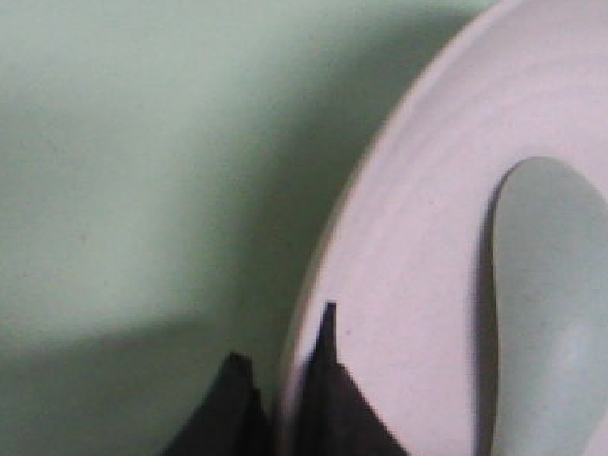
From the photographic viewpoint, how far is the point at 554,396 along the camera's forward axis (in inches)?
6.97

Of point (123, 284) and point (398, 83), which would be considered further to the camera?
point (398, 83)

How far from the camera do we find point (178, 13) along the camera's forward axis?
0.168 metres

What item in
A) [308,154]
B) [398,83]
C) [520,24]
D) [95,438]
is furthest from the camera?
[398,83]

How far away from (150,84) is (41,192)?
0.113 feet

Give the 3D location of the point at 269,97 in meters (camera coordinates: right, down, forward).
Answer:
(-0.008, -0.031, 0.179)

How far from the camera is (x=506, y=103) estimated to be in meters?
0.178

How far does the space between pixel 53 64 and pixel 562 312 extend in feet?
0.406

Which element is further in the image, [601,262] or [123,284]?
[601,262]

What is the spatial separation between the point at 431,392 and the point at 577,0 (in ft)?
0.296

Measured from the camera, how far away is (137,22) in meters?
0.161

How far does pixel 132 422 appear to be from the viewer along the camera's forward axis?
14.0cm

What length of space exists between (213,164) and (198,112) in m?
0.012

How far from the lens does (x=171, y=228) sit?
0.508ft

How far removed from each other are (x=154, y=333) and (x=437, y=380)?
0.065 m

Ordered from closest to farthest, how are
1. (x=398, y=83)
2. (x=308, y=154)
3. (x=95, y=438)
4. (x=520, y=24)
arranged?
(x=95, y=438) < (x=520, y=24) < (x=308, y=154) < (x=398, y=83)

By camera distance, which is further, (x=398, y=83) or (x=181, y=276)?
(x=398, y=83)

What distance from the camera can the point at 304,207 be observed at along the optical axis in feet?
0.583

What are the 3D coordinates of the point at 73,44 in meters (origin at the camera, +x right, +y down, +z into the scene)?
(-0.045, -0.036, 0.151)

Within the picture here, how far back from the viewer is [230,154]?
16.8cm

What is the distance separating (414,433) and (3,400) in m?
0.085

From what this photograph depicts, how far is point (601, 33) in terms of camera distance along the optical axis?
179mm

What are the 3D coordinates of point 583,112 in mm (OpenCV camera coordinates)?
(70, -29, 193)
